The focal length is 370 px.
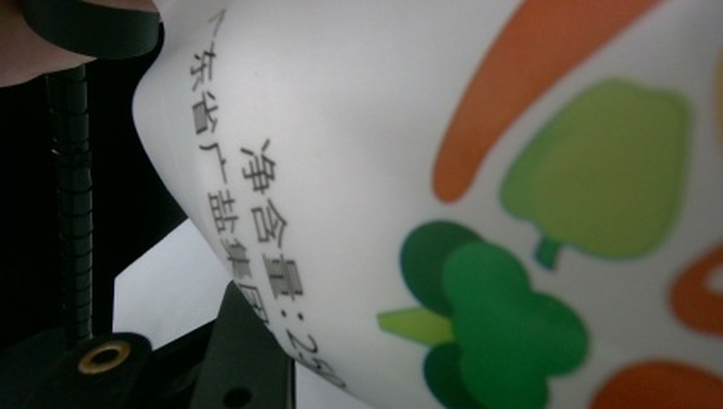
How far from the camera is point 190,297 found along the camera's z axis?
0.975ft

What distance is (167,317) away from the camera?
0.29 meters

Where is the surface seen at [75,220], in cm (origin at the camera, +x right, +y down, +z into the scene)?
(-10.2, 0.6, 13.2)

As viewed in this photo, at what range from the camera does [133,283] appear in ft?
1.18

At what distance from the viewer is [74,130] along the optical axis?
4.84 inches

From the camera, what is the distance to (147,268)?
0.37m

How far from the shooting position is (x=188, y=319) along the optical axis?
0.912ft

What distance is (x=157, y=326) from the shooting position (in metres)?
0.29

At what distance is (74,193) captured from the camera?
0.13m

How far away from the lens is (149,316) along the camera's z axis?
0.31m

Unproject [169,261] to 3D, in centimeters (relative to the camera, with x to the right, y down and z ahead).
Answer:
(-18.4, 5.6, 35.5)
